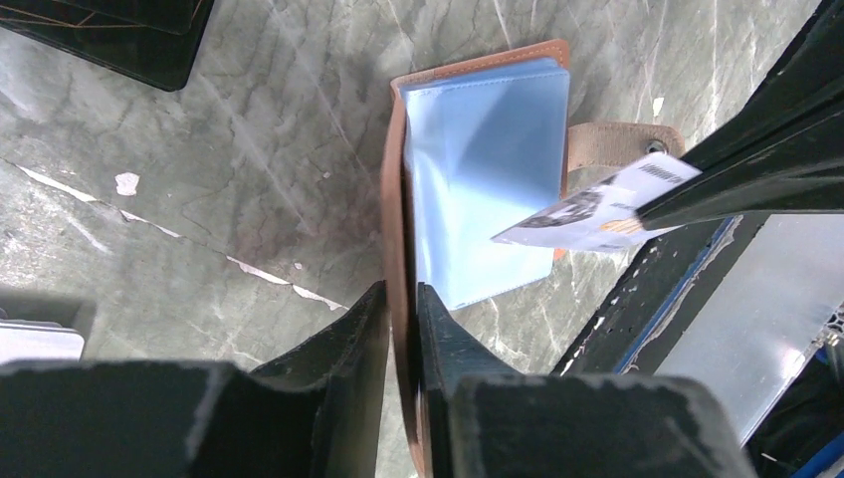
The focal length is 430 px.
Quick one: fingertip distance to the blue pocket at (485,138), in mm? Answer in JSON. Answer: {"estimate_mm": 64}
